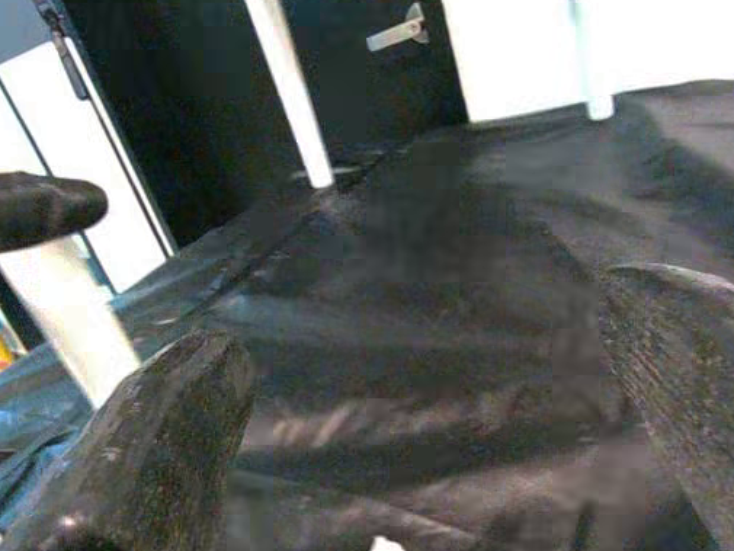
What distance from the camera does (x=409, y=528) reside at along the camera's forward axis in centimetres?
25.1

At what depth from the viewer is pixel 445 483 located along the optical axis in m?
0.267

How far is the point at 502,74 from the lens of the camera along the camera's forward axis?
0.798m

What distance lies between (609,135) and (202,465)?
27.11 inches

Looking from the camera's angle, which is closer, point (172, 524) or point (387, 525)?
point (172, 524)

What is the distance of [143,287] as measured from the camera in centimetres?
64.9

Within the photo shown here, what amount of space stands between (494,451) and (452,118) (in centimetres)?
68.2

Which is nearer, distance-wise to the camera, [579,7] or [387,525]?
[387,525]

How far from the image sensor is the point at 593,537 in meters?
0.221

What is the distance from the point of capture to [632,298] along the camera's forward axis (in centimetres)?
8.9

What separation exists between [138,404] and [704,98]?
76.4 centimetres

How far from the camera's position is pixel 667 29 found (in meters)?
0.666

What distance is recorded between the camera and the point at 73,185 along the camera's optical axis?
160 millimetres

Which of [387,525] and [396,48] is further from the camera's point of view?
[396,48]

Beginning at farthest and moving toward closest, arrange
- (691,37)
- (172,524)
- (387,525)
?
(691,37) → (387,525) → (172,524)

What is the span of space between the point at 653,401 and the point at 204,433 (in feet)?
0.208

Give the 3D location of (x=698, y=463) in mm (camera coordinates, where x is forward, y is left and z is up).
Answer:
(76, -43, -24)

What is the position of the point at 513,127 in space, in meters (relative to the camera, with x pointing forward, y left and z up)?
(0.816, -0.206, 0.209)

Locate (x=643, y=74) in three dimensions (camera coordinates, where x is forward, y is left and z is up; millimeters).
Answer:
(699, -335, 243)

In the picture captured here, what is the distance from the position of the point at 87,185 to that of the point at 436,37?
77.0 cm

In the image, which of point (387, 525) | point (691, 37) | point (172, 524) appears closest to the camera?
point (172, 524)

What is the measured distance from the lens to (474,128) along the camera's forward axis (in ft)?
2.759
